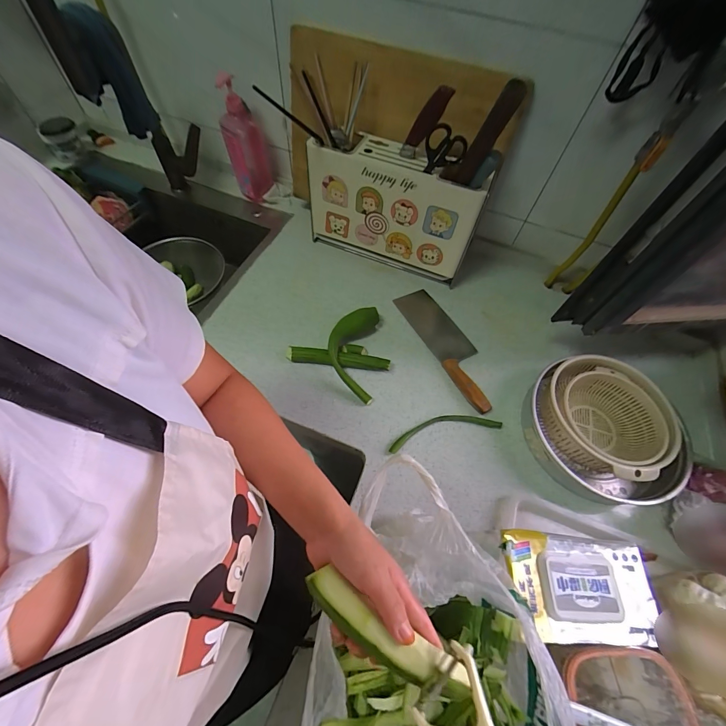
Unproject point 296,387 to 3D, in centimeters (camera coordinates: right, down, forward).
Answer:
(-12.6, 4.7, 63.1)

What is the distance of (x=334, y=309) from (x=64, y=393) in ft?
1.909

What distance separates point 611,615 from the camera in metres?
0.408

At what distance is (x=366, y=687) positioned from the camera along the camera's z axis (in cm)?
33.2

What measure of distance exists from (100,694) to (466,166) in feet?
2.376

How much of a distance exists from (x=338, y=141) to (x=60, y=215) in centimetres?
56.1

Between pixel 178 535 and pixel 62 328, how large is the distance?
13.3cm

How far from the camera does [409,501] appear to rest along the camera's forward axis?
543 millimetres

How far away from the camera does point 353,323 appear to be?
0.676 metres

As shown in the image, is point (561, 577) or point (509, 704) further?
point (561, 577)

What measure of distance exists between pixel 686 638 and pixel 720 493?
212mm

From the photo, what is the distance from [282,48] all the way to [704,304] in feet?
2.838

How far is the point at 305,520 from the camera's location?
31.7 centimetres

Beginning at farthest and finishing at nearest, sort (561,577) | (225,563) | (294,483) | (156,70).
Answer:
1. (156,70)
2. (561,577)
3. (294,483)
4. (225,563)

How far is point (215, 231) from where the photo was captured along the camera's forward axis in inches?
36.41

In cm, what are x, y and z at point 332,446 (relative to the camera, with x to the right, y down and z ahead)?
(-5.6, 15.2, 60.5)

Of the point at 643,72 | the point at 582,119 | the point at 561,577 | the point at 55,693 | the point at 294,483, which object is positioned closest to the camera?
the point at 55,693

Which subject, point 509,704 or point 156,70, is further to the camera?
point 156,70

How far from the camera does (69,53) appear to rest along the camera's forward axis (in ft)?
1.749

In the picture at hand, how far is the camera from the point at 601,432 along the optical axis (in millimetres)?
620

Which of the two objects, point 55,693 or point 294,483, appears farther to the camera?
point 294,483

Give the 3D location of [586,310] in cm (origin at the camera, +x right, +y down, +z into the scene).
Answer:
(37.0, -8.6, 55.0)

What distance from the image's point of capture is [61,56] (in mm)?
534
